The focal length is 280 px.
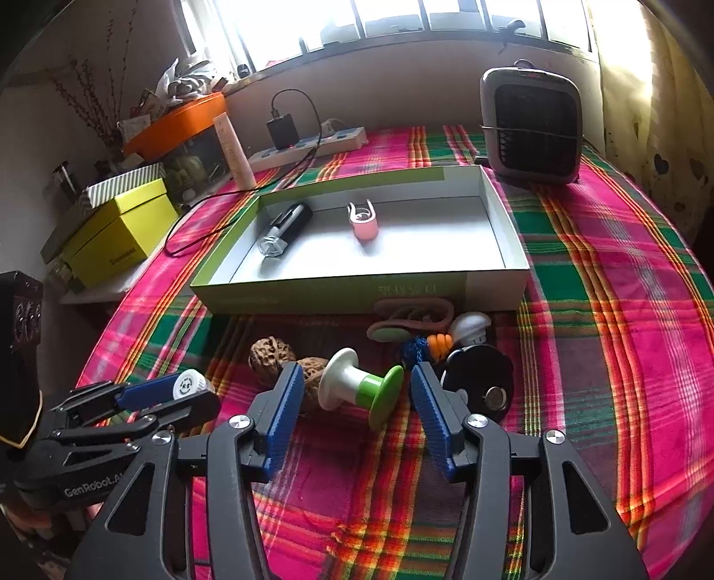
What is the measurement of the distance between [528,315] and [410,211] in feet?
0.481

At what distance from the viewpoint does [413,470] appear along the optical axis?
10.9 cm

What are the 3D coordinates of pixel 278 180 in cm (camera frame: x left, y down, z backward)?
(12.5, -19.4, -40.9)

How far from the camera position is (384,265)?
20.4 centimetres

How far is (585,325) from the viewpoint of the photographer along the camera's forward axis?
12.8 cm

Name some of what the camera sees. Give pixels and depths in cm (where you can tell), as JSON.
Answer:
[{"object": "black-and-clear cylinder", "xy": [286, 230]}, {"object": "pink clip", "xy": [364, 221], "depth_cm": 22.1}, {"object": "white-and-green spool", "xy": [362, 388], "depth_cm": 12.1}, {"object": "open shallow box", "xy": [357, 297], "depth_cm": 16.5}, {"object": "black round disc", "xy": [480, 379], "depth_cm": 11.3}, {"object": "grey fan heater", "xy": [531, 130], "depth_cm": 19.8}]

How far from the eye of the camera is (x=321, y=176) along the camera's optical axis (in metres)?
0.360

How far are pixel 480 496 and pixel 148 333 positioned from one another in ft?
1.024

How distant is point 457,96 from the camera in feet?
1.427

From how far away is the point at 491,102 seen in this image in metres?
0.202

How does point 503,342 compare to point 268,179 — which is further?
point 268,179

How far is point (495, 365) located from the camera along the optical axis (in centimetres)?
11.4

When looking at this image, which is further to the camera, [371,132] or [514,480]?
[371,132]

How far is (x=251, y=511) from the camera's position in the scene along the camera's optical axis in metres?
0.047

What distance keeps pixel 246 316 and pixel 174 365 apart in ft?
0.266

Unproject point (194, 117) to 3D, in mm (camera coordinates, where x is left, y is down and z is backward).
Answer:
(334, -378, -406)

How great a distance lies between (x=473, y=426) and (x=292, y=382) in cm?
6.8

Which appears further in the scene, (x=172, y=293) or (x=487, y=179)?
(x=172, y=293)
